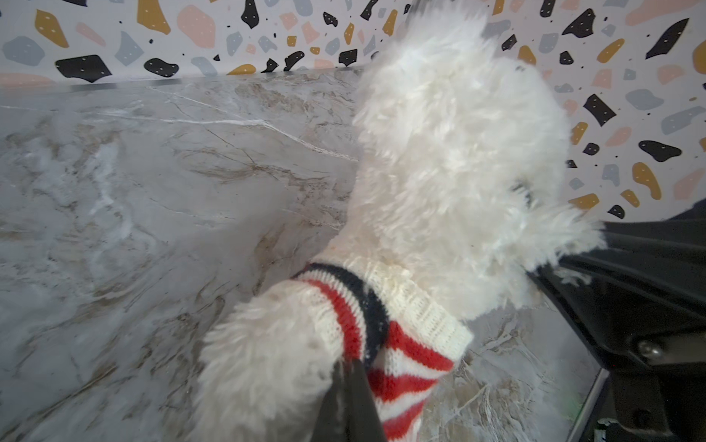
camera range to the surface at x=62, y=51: 14.2 inches
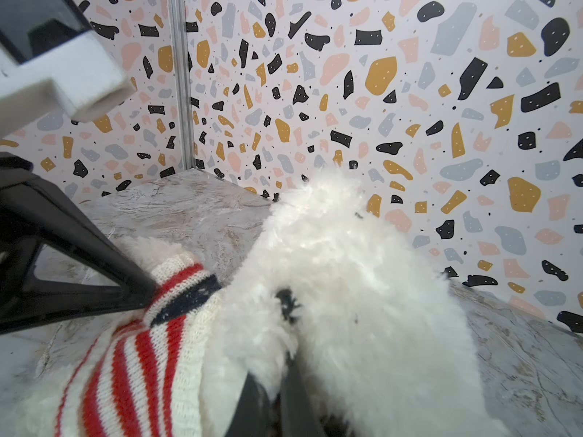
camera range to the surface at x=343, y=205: 4.7 inches
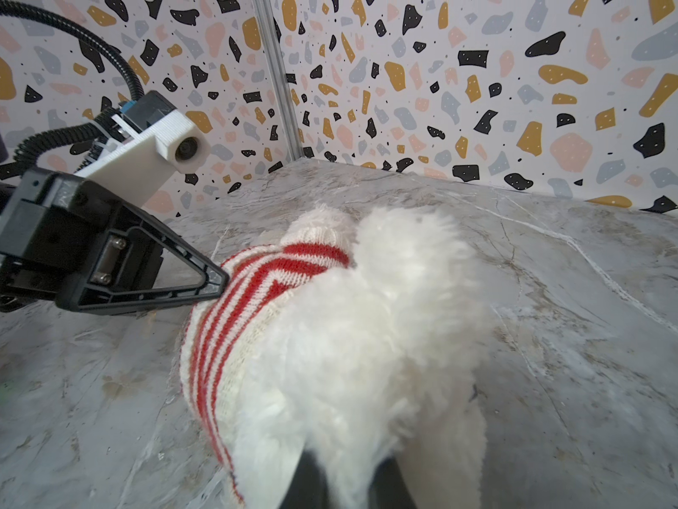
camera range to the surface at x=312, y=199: 24.6 inches
